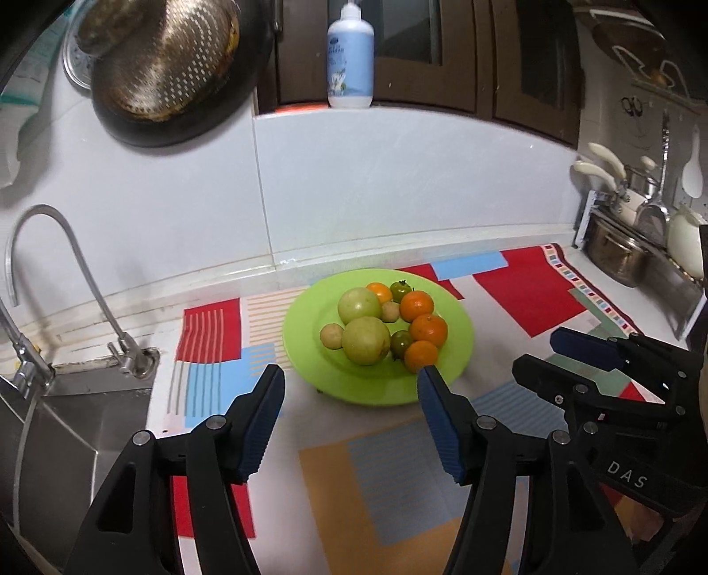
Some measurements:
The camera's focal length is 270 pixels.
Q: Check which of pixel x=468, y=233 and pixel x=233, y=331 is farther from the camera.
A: pixel x=468, y=233
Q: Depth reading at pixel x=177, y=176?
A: about 25.7 cm
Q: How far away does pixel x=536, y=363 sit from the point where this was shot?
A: about 11.8 cm
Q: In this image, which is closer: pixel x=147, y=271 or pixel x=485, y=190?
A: pixel x=147, y=271
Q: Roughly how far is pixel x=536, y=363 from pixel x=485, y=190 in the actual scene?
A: about 37.5 cm
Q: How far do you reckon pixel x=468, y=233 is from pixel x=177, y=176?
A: about 45.2 cm
